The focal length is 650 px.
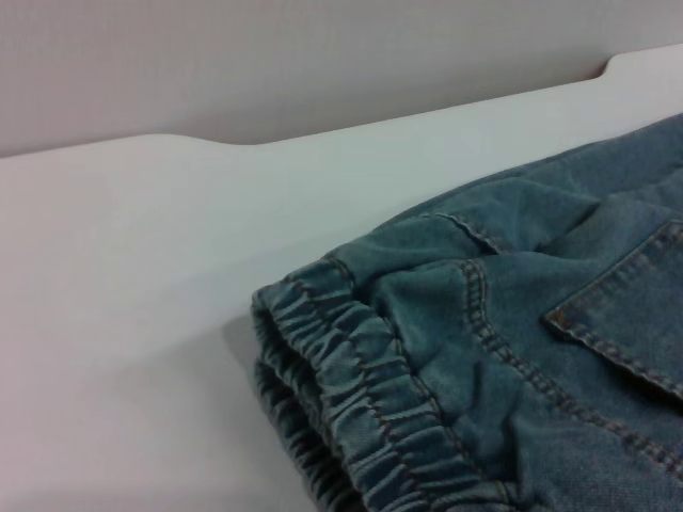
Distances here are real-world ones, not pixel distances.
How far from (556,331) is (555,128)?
0.21 metres

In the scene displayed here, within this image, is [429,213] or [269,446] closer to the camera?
[269,446]

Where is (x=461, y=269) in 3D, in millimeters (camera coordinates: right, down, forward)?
(53, 4, 273)

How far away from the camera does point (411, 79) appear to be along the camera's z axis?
441 mm

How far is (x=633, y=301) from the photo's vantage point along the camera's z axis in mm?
303

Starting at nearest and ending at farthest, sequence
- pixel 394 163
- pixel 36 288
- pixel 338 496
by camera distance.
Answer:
pixel 338 496, pixel 36 288, pixel 394 163

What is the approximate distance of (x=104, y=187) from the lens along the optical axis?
323 mm

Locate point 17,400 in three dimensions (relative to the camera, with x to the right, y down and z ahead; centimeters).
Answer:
(-11.5, 5.2, 23.9)

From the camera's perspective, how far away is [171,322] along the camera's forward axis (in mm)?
276

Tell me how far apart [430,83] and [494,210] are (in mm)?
166

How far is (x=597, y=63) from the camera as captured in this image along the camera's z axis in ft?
1.79

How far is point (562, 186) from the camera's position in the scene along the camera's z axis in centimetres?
37.3

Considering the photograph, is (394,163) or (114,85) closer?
(114,85)

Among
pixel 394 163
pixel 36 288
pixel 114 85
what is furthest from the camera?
pixel 394 163

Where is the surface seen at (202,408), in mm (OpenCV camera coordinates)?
(-51, 57, 251)

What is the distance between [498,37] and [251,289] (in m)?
0.28

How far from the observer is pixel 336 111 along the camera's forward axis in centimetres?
42.4

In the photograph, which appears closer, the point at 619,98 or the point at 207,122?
the point at 207,122

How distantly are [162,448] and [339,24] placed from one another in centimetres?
25.5

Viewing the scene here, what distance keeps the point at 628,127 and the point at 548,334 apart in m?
0.26

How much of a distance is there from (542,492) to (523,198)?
16.4 cm

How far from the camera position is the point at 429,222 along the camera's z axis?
29.3cm

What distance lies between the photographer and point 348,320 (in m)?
0.24
